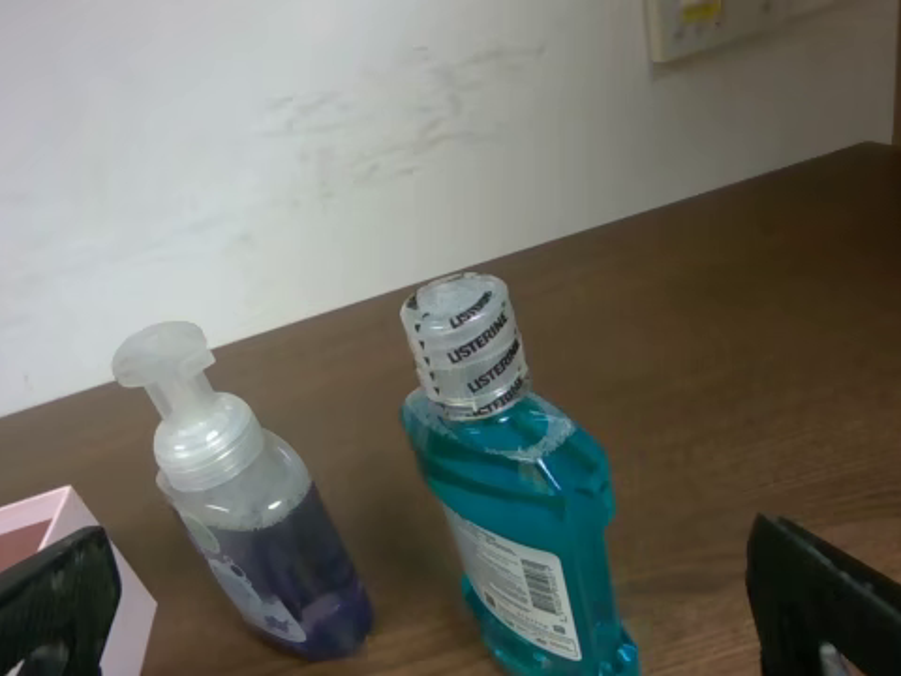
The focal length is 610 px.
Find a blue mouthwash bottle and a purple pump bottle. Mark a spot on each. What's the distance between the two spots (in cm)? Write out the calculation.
Blue mouthwash bottle: at (517, 507), depth ≈ 17.4 cm
Purple pump bottle: at (254, 517), depth ≈ 23.4 cm
Gap across the image ≈ 9.2 cm
Depth gap = 23.4 − 17.4 = 6.0 cm
Straight-line distance = √(gap across the image² + depth gap²) = √(9.2² + 6.0²) = 11.0 cm
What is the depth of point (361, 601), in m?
0.280
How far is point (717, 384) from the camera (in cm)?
37.3
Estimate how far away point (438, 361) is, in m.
0.165
